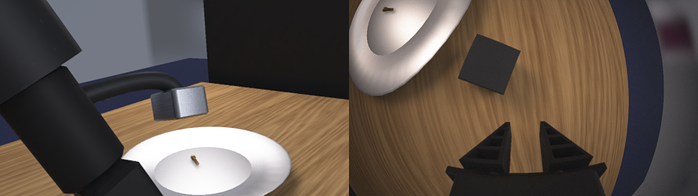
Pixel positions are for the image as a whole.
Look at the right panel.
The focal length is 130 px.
Does the cube lie left or right of the jaws? Answer in JSON. Answer: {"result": "left"}
From where this photo was taken, how far away is the cube in metres? Answer in JSON. Answer: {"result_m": 0.101}
The cube: does the gripper go up or down in its camera picture to point straight at it? Answer in JSON. Answer: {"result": "up"}
